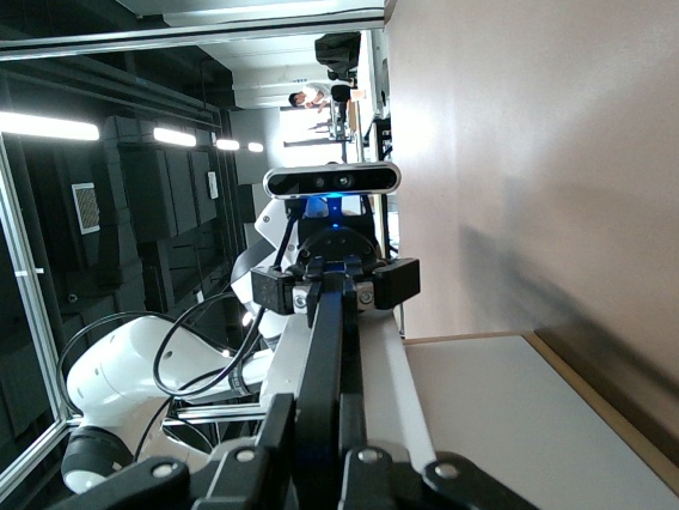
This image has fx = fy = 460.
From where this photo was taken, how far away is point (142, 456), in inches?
Approximately 30.0in.

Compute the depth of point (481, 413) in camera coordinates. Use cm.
Approximately 28.3cm.

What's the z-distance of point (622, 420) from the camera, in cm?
Approximately 26.6cm.

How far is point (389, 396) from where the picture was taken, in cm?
Approximately 20.0cm.

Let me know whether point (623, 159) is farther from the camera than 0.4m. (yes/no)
No.

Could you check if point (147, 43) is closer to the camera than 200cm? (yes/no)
Yes.

